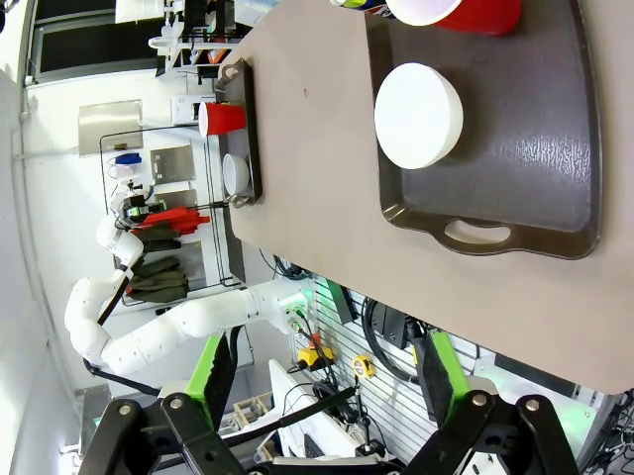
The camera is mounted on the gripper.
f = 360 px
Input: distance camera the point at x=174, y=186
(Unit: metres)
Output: 4.02
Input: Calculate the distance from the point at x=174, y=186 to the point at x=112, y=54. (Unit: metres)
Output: 1.77
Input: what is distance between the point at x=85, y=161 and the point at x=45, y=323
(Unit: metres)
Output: 2.02
